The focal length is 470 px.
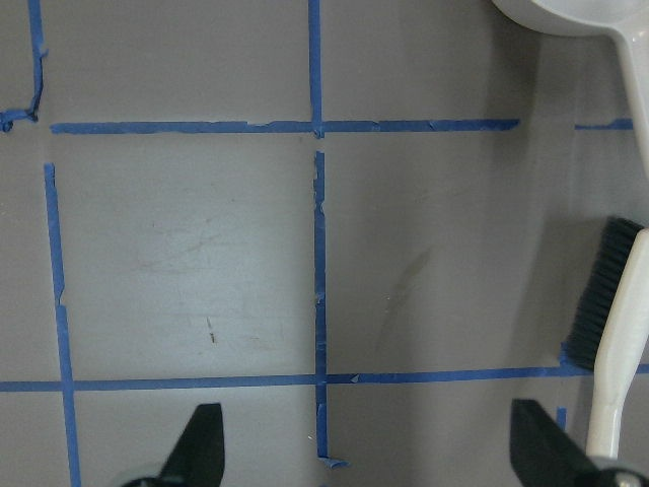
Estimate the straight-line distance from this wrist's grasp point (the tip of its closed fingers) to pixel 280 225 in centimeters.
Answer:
28.8

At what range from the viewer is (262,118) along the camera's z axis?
0.420 m

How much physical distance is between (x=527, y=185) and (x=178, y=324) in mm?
350

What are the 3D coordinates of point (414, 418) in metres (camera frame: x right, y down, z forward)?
(0.085, 0.170, 0.462)

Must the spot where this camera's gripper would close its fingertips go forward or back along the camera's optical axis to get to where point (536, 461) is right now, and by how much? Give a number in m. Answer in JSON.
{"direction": "back", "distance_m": 0.033}

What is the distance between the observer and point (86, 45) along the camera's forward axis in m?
0.406

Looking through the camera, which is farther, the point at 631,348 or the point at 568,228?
the point at 568,228

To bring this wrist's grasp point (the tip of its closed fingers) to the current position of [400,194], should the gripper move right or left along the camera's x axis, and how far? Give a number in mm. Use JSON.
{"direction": "right", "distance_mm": 55}

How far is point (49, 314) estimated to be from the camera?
43.5 cm

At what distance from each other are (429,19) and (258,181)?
0.683 ft

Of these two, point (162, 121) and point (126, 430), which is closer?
point (162, 121)

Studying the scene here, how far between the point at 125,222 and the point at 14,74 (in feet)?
0.513

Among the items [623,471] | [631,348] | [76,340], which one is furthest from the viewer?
[76,340]

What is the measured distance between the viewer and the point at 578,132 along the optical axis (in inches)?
17.03

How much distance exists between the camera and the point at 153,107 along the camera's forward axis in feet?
1.360

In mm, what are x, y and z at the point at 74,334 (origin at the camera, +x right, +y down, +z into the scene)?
(-236, 83, 438)

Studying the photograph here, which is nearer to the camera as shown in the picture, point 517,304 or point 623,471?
point 623,471

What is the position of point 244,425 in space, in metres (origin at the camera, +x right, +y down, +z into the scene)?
(-0.080, 0.175, 0.456)

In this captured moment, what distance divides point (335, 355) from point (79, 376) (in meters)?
0.242

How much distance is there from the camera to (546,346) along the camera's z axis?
45.8cm

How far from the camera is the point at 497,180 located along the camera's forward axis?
0.435 meters

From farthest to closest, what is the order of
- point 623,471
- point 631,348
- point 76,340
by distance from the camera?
point 76,340, point 631,348, point 623,471

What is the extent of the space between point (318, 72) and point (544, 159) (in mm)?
221

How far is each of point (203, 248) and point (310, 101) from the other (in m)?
0.164

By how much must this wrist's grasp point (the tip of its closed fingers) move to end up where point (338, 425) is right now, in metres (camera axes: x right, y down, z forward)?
(-0.002, 0.119, 0.300)

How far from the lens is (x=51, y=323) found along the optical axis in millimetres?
436

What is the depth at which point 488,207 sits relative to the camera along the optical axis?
0.438 meters
